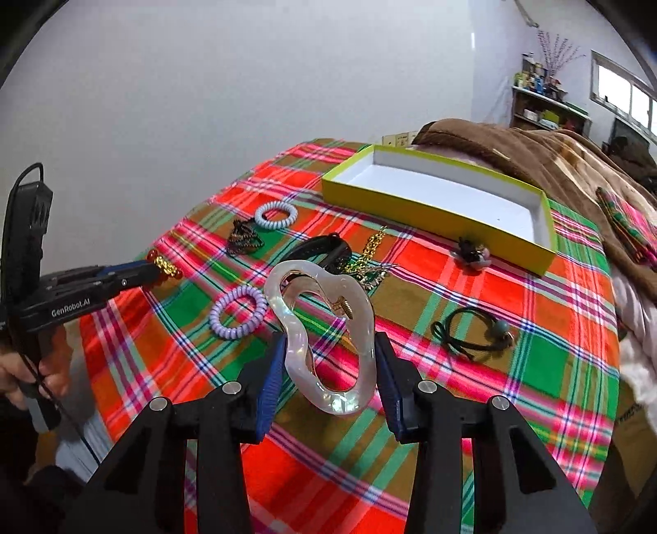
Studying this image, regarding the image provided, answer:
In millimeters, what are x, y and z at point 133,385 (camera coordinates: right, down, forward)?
(-171, 97, 159)

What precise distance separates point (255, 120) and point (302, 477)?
3.223ft

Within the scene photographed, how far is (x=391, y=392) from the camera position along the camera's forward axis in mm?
76

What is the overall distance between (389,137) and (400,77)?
0.331 meters

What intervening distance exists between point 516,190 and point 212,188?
940mm

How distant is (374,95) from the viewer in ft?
3.008

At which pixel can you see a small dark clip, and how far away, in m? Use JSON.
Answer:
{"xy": [472, 253], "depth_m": 0.203}

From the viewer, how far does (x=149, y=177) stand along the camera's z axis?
26.99 inches

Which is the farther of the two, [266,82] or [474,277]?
[266,82]

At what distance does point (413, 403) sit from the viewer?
0.068 meters

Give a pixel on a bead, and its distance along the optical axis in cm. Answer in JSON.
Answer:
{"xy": [472, 333], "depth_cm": 16.5}

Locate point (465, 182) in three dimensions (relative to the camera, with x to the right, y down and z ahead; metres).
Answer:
(0.200, -0.135, 0.309)

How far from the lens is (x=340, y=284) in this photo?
0.131 m

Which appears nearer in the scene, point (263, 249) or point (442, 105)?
point (263, 249)

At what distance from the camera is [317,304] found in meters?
0.203

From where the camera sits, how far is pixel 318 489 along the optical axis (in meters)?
0.107

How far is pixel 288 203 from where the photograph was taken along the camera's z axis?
0.316m

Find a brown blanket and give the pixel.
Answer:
(534, 156)

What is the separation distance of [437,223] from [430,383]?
197 millimetres

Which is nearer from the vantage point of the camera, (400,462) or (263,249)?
(400,462)

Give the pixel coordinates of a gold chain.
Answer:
(373, 242)
